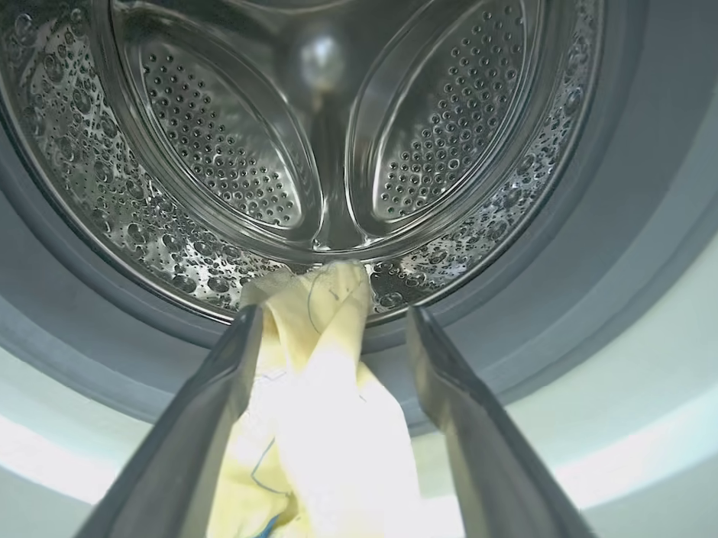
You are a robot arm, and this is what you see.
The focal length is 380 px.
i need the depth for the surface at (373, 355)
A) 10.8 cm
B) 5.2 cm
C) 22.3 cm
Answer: C)
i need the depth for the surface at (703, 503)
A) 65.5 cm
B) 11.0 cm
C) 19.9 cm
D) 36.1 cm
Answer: C)
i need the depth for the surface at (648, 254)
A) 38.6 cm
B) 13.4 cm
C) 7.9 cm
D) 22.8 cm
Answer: B)
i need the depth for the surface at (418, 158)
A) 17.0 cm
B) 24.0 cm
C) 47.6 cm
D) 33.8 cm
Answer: C)
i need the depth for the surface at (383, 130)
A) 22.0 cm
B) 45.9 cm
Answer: B)
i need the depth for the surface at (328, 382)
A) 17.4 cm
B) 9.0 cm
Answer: A)
